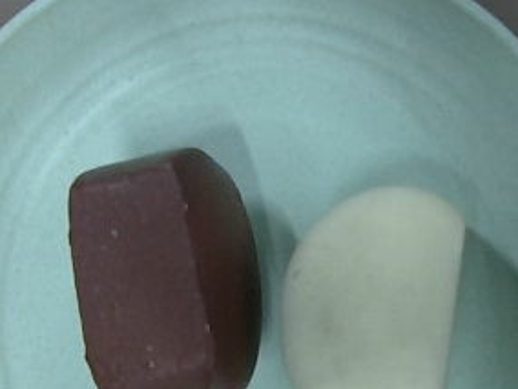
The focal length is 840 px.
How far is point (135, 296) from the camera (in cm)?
19.4
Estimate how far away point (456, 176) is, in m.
0.225
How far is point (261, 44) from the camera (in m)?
0.236
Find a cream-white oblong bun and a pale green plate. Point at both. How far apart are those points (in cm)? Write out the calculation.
Cream-white oblong bun: pixel (371, 282), depth ≈ 19.5 cm
Pale green plate: pixel (318, 63), depth ≈ 23.3 cm
Difference across the image ≈ 5.9 cm
Depth difference = 23.3 - 19.5 = 3.8 cm
Total distance = √(difference across the image² + depth difference²) = √(5.9² + 3.8²) = 7.0 cm
